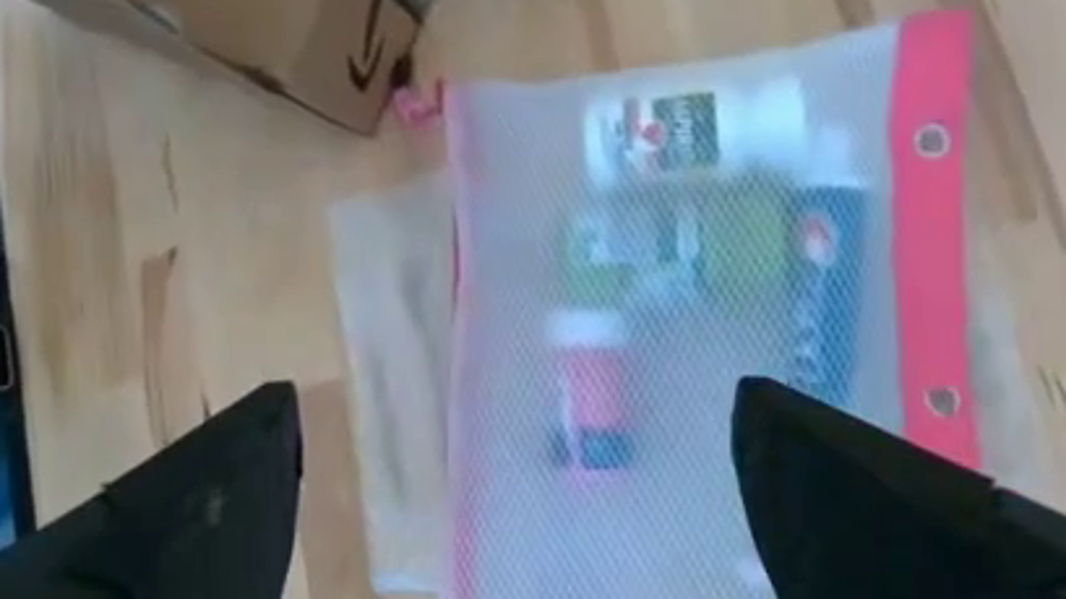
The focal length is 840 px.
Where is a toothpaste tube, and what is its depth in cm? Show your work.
Location: (827, 204)
Edge pixels: (790, 265), (861, 269)
Span in the image = √((861 - 790)² + (269 - 265)²) = 71 px
Real span ≈ 2.8 cm
Distance = focal length × real span / span in the image = 840 × 2.8 / 71 = 33.1 cm
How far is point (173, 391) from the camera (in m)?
0.51
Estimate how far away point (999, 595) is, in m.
0.06
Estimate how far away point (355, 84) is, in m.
0.44
